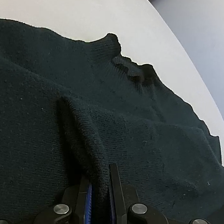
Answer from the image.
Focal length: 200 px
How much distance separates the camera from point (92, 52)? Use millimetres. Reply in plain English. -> In this image, the depth of point (92, 52) is roughly 220 mm.
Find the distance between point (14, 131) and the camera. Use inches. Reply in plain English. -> Point (14, 131) has a depth from the camera of 4.3 in.
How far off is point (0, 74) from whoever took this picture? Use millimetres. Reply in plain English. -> Looking through the camera, point (0, 74) is about 115 mm away.
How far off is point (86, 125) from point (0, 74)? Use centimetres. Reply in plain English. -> From point (0, 74) to point (86, 125) it is 6.8 cm.
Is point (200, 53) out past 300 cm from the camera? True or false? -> False.
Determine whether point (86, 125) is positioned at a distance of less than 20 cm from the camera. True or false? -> True.
